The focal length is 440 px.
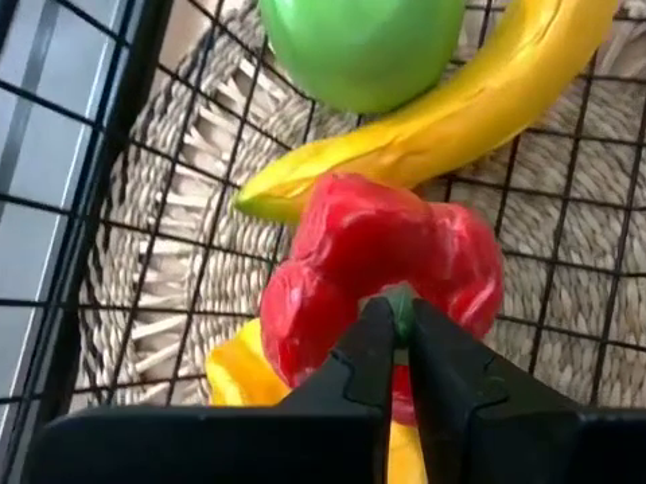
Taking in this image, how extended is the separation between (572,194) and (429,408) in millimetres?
142

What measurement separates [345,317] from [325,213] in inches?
1.13

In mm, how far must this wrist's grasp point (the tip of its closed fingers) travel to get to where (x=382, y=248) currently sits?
20

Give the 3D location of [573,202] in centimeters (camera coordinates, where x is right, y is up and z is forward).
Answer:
(10.7, 1.7, 17.5)

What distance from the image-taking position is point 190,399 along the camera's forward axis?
0.743 ft

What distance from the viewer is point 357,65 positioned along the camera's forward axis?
152mm

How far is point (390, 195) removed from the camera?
0.119 meters

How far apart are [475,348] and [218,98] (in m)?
0.209

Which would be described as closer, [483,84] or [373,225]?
[373,225]

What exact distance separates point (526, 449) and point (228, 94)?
0.232 metres

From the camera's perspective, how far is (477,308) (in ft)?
0.383

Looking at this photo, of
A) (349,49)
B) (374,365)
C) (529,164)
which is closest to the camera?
(374,365)

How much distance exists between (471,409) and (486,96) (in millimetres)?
125

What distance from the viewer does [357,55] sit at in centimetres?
15.0

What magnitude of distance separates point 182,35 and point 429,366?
24.9 centimetres

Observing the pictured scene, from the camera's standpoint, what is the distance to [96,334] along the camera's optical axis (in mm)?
250

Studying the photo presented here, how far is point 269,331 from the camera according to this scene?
122mm

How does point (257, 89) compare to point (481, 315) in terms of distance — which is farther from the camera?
point (257, 89)

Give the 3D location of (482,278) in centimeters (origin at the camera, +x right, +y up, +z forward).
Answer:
(4.5, -1.0, 11.8)

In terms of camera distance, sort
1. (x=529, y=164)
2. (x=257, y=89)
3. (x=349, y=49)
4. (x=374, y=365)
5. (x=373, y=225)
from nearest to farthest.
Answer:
(x=374, y=365)
(x=373, y=225)
(x=349, y=49)
(x=529, y=164)
(x=257, y=89)

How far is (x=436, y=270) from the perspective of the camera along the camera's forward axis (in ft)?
0.388

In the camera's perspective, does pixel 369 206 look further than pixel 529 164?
No

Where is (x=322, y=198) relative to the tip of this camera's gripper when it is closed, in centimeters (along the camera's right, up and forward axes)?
(-2.1, 3.2, 1.4)

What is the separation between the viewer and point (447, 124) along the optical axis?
154 mm

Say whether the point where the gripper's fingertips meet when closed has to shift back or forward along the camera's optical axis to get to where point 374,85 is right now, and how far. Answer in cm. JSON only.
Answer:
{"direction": "forward", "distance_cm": 5.0}

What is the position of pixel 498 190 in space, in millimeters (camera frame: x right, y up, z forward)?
(79, 23, 187)

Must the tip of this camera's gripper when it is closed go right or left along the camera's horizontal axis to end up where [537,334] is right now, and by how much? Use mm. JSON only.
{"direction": "right", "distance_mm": 69}
